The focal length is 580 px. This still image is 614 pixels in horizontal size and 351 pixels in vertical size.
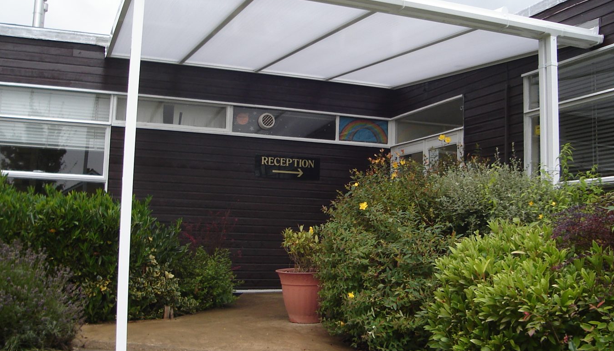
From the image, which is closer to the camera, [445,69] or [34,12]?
[445,69]

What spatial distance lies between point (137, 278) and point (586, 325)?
4.49 metres

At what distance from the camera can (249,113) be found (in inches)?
351

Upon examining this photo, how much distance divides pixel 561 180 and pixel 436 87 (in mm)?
3265

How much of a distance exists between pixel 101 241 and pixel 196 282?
1380 millimetres

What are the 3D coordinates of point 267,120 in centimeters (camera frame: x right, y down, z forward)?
(-61, -86, 898)

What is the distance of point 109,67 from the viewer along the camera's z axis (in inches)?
324

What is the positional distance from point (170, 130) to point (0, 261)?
417 centimetres

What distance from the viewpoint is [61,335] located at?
14.6 ft

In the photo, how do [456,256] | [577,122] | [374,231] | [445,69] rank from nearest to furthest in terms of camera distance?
[456,256] < [374,231] < [577,122] < [445,69]

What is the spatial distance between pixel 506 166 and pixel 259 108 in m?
4.29

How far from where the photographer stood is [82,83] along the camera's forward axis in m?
8.10

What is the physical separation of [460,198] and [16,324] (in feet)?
12.5

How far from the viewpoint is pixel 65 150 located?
8.02 metres

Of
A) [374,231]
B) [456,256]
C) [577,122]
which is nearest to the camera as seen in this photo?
[456,256]

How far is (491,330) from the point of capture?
3.68 metres

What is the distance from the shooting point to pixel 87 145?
26.7ft

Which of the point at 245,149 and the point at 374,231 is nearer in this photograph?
the point at 374,231

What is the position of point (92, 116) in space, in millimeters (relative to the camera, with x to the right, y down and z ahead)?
(-3018, -826, 8171)

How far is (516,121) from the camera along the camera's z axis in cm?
723

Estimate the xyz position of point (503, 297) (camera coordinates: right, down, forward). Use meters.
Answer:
(1.22, 0.76, 3.56)

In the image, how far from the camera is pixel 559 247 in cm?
390

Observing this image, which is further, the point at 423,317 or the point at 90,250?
the point at 90,250
